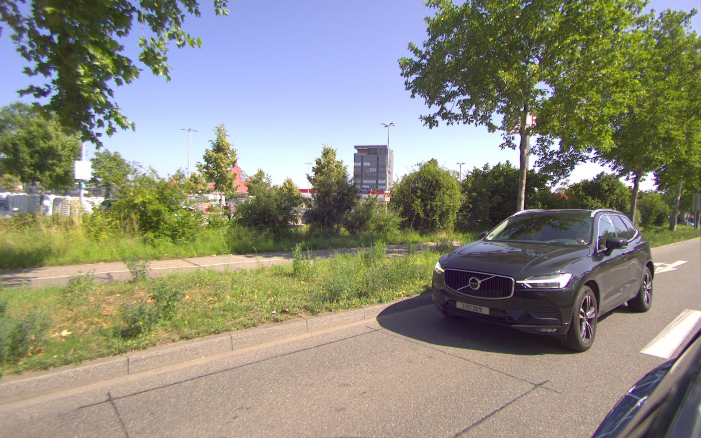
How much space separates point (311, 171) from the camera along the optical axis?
87.4 ft

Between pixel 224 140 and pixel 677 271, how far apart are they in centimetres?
2041

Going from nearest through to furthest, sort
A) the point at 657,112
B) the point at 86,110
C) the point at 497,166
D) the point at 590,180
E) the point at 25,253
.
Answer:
the point at 86,110 → the point at 25,253 → the point at 657,112 → the point at 497,166 → the point at 590,180

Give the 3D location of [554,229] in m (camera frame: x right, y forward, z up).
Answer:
(4.04, 7.03, -0.27)

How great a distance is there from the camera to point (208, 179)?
21.0 meters

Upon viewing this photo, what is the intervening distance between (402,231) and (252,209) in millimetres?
7972

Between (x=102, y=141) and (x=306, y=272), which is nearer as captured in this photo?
(x=102, y=141)

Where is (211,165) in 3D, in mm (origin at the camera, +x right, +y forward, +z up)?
(-7835, 21106, 2781)

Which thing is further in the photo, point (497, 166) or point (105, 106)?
point (497, 166)

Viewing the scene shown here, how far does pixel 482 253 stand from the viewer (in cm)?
467

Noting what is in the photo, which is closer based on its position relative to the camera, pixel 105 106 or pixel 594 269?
pixel 594 269

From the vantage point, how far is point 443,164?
1935 centimetres

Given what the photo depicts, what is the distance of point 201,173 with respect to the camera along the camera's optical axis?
20.6 meters

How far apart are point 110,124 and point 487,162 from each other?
25.9 meters

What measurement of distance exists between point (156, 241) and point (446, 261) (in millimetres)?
9787

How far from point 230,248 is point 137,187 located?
3583 millimetres

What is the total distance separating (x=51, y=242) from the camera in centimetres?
983

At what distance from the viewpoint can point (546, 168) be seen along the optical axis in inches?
971

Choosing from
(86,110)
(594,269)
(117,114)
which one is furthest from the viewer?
(86,110)

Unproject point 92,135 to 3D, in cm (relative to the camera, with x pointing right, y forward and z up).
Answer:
(-414, 593, 126)

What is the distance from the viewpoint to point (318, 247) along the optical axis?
1437 cm

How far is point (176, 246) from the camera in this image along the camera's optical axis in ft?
37.9

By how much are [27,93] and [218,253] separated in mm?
7074
